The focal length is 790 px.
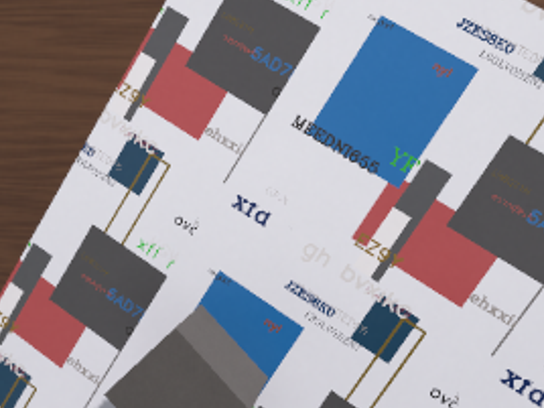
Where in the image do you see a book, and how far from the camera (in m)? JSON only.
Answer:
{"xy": [370, 283], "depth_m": 0.193}

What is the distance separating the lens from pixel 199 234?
198mm

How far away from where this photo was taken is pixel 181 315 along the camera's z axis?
0.658ft

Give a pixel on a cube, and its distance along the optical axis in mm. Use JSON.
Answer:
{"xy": [187, 390], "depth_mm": 177}

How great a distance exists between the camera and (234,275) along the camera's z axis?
0.648ft

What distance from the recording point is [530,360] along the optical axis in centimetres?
18.9

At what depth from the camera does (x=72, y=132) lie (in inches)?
9.28

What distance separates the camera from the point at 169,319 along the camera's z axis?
20.1 cm

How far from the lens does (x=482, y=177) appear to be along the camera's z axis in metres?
0.19
